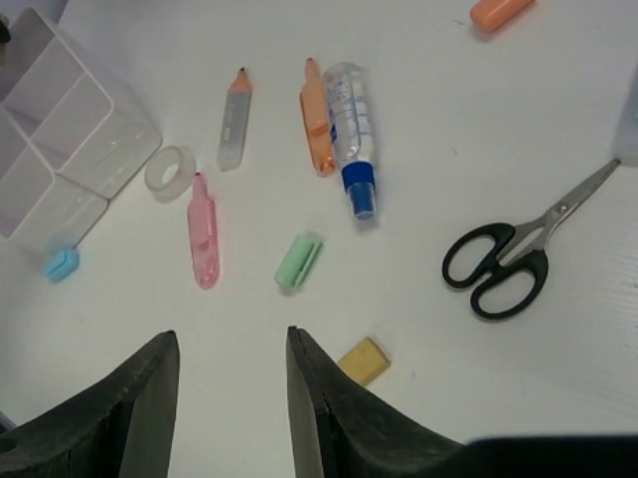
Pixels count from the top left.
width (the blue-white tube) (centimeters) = 3.0
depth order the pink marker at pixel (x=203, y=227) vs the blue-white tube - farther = pink marker
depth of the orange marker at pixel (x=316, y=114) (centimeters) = 44.2
